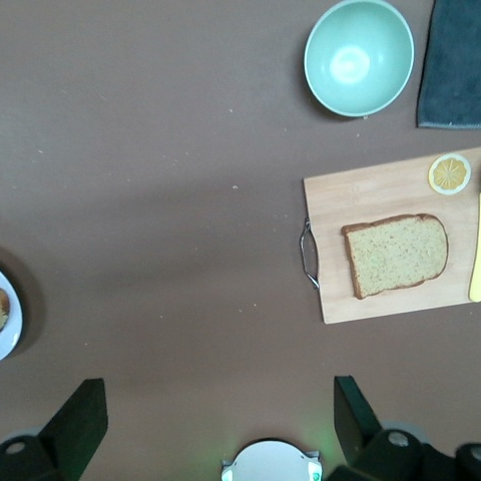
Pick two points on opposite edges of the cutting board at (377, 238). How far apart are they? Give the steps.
True size ≈ 23.9 cm
Edge pixels: (315, 248), (477, 224)
Size in the image = √((477 − 315)² + (248 − 224)²) = 164 px
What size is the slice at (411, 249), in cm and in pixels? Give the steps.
True size ≈ 14.5 cm
Edge pixels: (350, 263), (448, 242)
Size in the image = √((448 − 350)² + (263 − 242)²) = 100 px
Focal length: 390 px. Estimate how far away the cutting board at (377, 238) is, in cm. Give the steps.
Depth = focal length × true size ÷ size in the image = 390 × 23.9 ÷ 164 = 56.8 cm
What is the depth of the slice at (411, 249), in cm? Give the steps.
Depth = focal length × true size ÷ size in the image = 390 × 14.5 ÷ 100 = 56.5 cm
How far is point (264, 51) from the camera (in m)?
0.517
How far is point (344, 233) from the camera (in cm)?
57.2
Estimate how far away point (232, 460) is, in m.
0.721
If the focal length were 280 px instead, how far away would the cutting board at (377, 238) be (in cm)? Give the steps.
Depth = focal length × true size ÷ size in the image = 280 × 23.9 ÷ 164 = 40.8 cm
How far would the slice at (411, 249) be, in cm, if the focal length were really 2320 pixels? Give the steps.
Depth = focal length × true size ÷ size in the image = 2320 × 14.5 ÷ 100 = 336.4 cm
